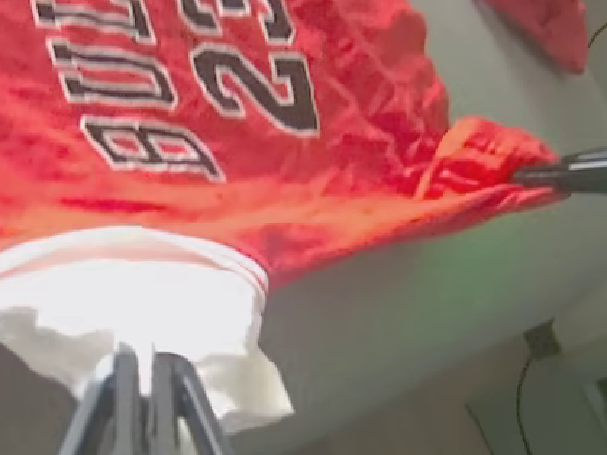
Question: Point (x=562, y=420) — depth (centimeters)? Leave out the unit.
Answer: 105.0

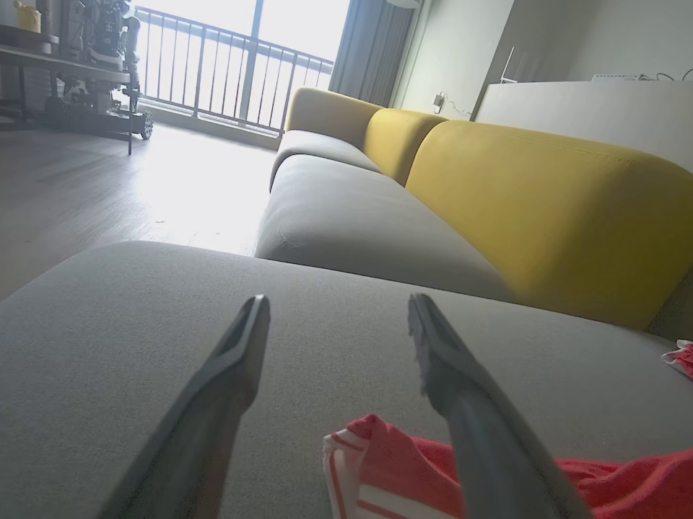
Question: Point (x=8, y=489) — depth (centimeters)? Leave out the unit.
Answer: 17.5

